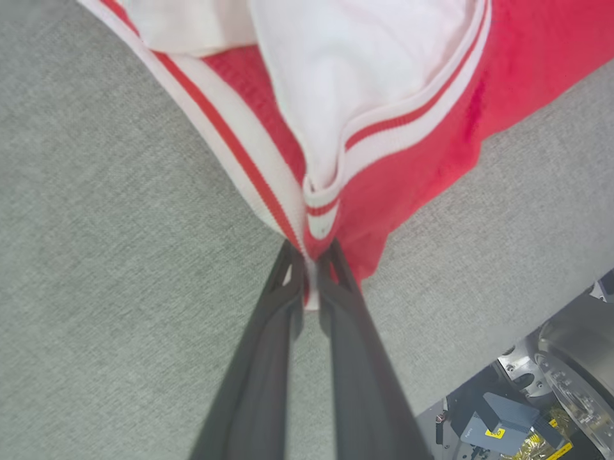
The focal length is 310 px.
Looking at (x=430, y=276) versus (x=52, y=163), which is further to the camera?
(x=430, y=276)

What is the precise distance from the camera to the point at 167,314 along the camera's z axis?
14.8 centimetres

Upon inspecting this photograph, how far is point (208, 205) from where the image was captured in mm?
136

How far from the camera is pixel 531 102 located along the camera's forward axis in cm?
13.2

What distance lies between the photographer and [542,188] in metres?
0.150

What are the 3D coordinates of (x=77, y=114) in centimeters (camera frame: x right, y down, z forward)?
(-9.1, -4.6, 12.5)

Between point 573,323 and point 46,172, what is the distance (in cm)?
52.8

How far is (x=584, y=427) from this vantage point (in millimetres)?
386

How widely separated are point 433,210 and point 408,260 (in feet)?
0.091

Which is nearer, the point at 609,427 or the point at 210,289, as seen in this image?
the point at 210,289

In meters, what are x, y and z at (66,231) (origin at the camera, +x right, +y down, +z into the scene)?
(-0.102, 0.001, 0.135)

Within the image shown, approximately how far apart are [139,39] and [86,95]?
0.033m

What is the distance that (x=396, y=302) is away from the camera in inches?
6.29

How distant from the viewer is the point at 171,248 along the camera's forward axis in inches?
5.50

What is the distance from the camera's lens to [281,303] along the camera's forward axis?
0.076 meters

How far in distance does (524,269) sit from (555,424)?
1.612 ft

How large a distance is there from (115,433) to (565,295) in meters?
0.270

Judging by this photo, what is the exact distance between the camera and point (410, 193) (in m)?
0.134

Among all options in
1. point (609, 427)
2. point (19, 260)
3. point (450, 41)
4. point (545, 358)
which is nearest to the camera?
point (450, 41)

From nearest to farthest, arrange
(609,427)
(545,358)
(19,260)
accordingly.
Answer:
(19,260) → (609,427) → (545,358)

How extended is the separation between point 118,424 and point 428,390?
173mm

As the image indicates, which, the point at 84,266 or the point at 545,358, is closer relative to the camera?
the point at 84,266

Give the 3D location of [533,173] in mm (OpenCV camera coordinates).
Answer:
(114, -29, 147)
